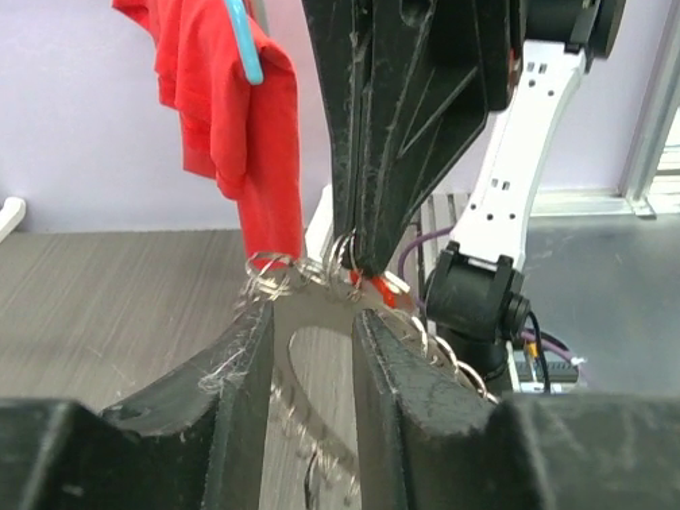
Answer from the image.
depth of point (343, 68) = 0.16 m.
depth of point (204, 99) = 0.43 m.
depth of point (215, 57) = 0.37 m.
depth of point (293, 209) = 0.47 m.
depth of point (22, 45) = 0.69 m.
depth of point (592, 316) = 0.60 m.
